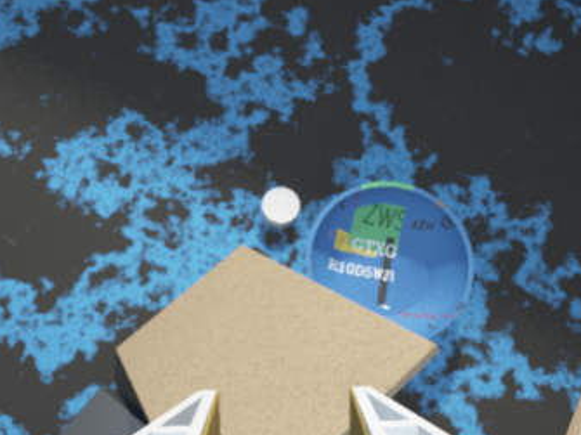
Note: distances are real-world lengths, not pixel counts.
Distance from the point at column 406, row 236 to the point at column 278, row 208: 9.6 centimeters
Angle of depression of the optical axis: 70 degrees
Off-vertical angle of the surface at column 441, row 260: 48 degrees
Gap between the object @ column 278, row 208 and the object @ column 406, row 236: 2.1 centimeters
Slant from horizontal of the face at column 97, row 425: 0 degrees
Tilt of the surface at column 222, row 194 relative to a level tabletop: 0 degrees
